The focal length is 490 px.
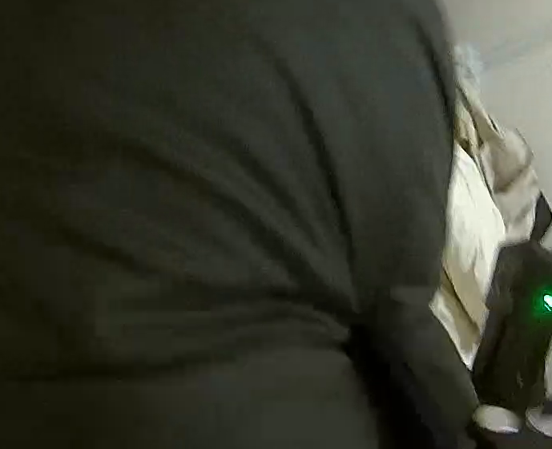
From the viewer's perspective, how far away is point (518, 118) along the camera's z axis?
1.236 meters

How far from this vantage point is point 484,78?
1273 mm

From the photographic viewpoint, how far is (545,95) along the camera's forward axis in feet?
3.908

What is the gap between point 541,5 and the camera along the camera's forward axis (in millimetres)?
1163

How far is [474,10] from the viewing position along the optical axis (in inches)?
49.55

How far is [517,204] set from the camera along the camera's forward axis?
105.5 cm

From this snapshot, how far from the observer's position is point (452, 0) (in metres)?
1.285

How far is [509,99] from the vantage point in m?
1.243
